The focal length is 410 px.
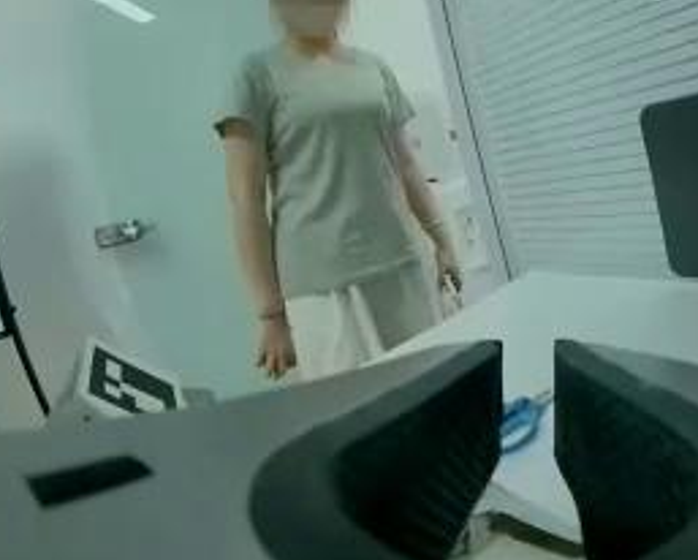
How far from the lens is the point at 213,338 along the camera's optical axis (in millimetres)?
1671

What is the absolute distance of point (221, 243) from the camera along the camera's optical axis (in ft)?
5.280

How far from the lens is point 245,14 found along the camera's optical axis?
56.18 inches

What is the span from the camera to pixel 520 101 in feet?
1.936

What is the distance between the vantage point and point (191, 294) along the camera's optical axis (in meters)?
1.626

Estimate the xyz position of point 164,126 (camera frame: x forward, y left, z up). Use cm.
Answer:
(148.4, 69.1, 49.6)

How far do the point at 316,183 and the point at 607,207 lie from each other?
538 millimetres

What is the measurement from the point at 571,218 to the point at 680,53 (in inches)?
12.61

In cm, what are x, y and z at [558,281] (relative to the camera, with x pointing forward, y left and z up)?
(62.4, -33.2, -1.7)

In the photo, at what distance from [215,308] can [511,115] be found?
1.331 meters

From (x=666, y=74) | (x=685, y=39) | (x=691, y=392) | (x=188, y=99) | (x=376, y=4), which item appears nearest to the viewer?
(x=691, y=392)

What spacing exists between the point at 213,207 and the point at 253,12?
73.8 cm

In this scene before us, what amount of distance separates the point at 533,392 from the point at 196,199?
1422 mm

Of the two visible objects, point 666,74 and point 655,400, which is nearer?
point 655,400

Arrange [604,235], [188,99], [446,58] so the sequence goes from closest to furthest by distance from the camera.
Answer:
[604,235] < [446,58] < [188,99]

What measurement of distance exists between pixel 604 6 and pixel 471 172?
0.425 m

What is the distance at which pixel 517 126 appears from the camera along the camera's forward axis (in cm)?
61.9

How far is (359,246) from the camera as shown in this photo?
85.0cm

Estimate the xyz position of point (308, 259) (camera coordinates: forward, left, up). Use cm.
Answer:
(85.3, 7.9, 3.8)

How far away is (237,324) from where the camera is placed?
167.6 centimetres

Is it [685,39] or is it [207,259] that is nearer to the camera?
[685,39]

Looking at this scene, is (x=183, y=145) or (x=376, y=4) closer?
(x=376, y=4)

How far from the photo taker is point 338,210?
32.64 inches
